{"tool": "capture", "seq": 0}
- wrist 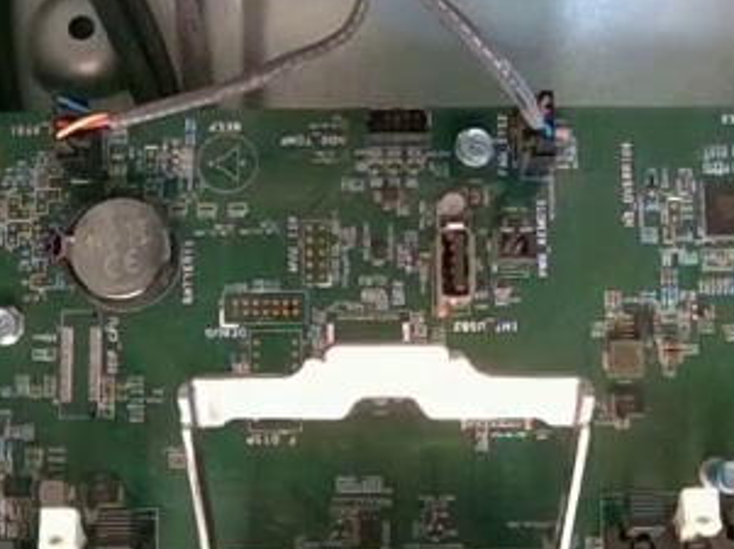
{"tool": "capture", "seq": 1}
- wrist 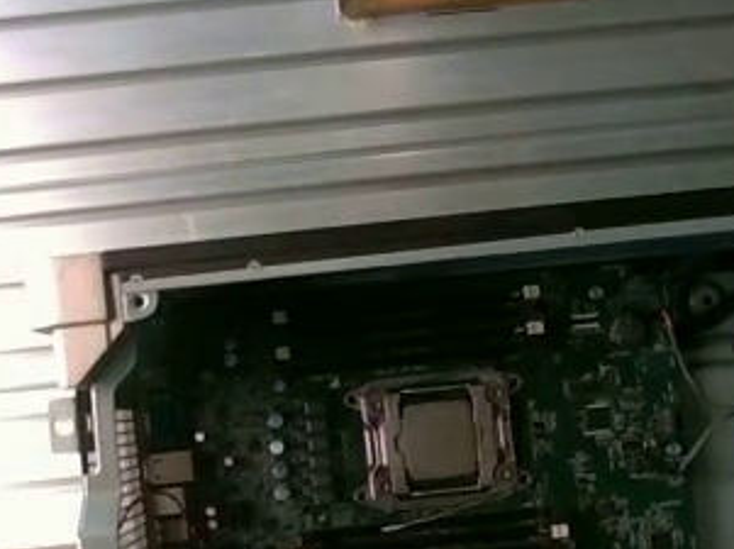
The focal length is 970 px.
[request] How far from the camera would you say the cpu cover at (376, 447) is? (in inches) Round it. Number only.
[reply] 21
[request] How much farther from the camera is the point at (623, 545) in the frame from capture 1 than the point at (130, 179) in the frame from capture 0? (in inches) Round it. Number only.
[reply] 13
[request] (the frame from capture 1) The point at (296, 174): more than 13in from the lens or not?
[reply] Yes.
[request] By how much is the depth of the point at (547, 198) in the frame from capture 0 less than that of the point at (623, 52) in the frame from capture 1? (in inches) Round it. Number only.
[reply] 16
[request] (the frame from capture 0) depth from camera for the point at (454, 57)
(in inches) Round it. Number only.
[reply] 9
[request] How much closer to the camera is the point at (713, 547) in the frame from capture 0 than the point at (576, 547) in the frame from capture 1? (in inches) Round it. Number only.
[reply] 14
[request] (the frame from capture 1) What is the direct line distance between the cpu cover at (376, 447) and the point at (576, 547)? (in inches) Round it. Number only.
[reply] 5
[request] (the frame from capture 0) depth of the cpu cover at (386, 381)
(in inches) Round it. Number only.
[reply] 5
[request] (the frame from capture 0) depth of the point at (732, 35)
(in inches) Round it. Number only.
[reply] 9
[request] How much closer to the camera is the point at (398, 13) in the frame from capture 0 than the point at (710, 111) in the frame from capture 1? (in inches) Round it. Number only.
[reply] 15
